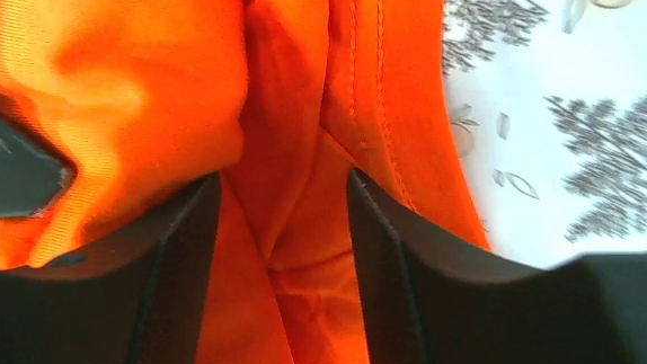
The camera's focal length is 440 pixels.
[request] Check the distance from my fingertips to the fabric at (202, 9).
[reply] 2.6 inches
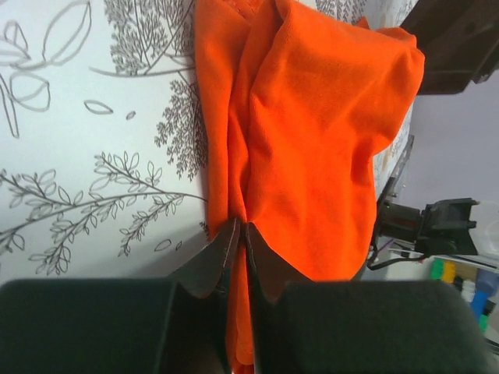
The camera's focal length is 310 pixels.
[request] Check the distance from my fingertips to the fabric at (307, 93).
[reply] 2.8 inches
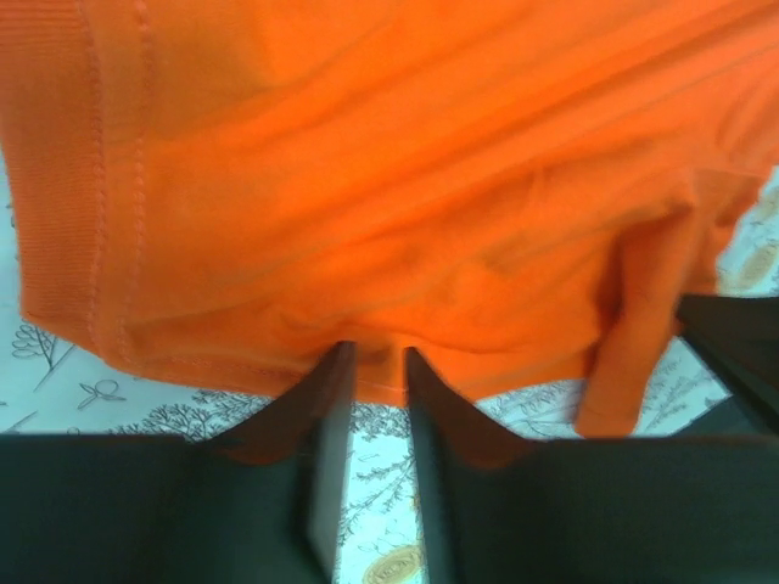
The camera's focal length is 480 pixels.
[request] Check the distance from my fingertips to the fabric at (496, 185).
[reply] 2.5 inches
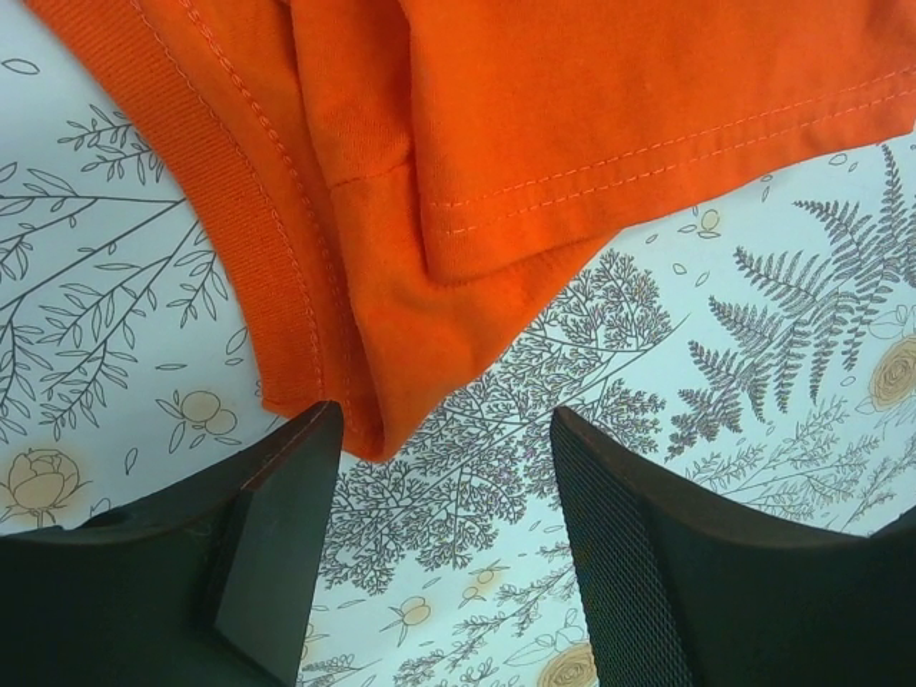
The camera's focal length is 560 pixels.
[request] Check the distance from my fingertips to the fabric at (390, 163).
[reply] 2.6 inches
